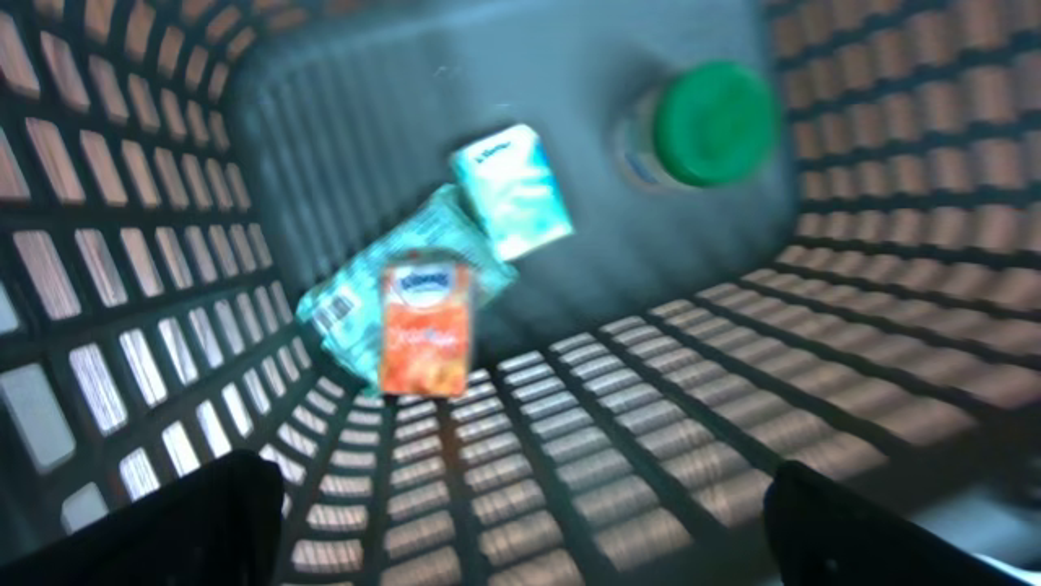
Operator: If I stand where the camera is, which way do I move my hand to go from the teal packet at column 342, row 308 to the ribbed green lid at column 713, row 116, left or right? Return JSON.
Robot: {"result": "right"}
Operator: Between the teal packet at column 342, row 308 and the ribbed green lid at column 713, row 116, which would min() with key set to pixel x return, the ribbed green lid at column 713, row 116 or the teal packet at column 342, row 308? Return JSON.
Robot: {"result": "the teal packet"}
